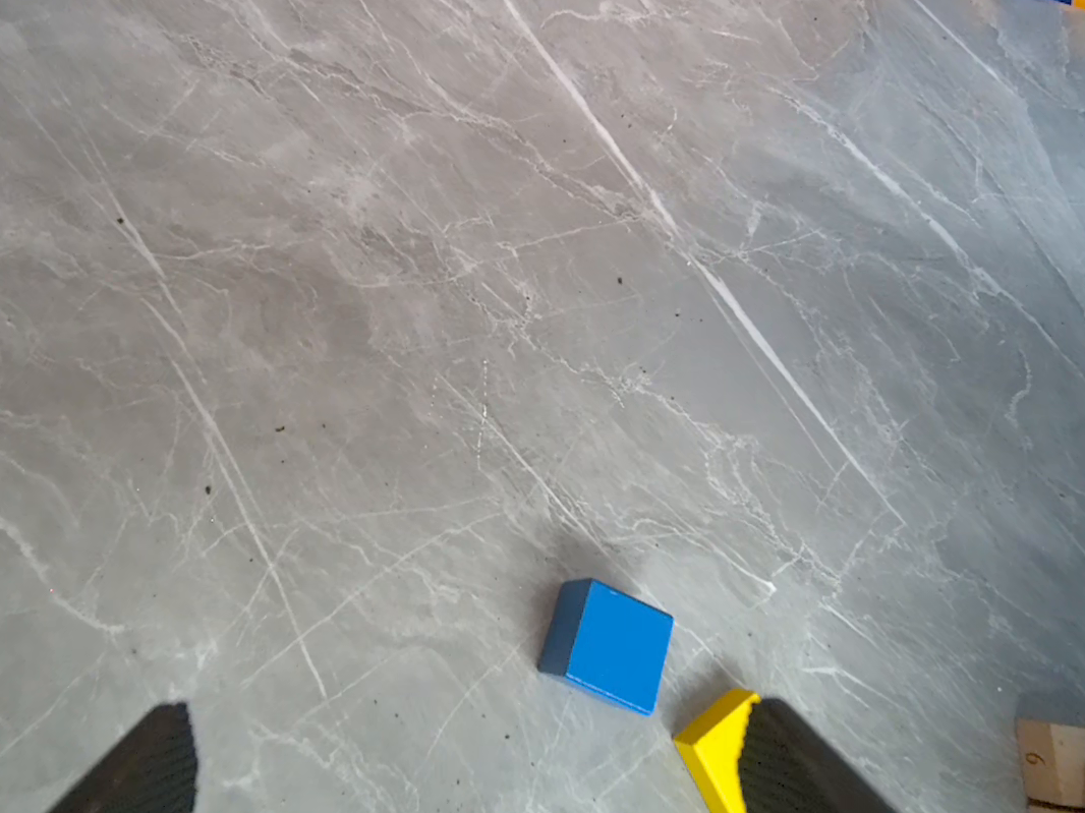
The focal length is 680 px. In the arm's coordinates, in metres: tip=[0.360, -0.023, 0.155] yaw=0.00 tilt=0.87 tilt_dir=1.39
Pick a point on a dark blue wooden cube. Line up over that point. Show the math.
Dark blue wooden cube: at (609, 646)
Where the gripper would land: (373, 692)
Error right in the image ≈ 0.070 m
Error up in the image ≈ 0.012 m
Image right, in the arm's axes = (cos(yaw), sin(yaw)) = (cos(0.00), sin(0.00)) = (1.000, 0.000)
Image up, in the arm's axes = (-sin(yaw), cos(yaw)) = (0.000, 1.000)
Move = error right × image right + error up × image up = 0.070 × (1.000, 0.000) + 0.012 × (0.000, 1.000) = (0.070, 0.012) m
New position = tip + move = (0.360, -0.023) + (0.070, 0.012) = (0.430, -0.011) m
Distance to move = √(0.070² + 0.012²) = 0.071 m
Lined up already (within 0.02 m)? 0.071 ≥ 0.02, so no
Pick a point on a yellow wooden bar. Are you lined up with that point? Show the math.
Yellow wooden bar: at (718, 768)
Where the gripper would land: (373, 692)
Error right in the image ≈ 0.112 m
Error up in the image ≈ -0.023 m
Image right, in the arm's axes = (cos(yaw), sin(yaw)) = (cos(0.00), sin(0.00)) = (1.000, 0.000)
Image up, in the arm's axes = (-sin(yaw), cos(yaw)) = (0.000, 1.000)
Move = error right × image right + error up × image up = 0.112 × (1.000, 0.000) + (-0.023) × (0.000, 1.000) = (0.112, -0.023) m
New position = tip + move = (0.360, -0.023) + (0.112, -0.023) = (0.472, -0.046) m
Distance to move = √(0.112² + (-0.023)²) = 0.114 m
Lined up (within 0.02 m)? 0.114 ≥ 0.02, so no
